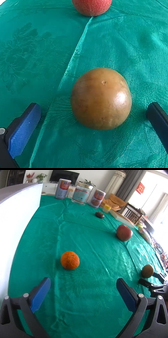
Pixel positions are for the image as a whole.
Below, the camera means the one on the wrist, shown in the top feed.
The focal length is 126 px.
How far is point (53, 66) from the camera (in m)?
0.143
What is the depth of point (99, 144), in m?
0.093
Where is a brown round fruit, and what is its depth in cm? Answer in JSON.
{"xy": [101, 98], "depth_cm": 7.7}
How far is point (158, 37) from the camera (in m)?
0.172
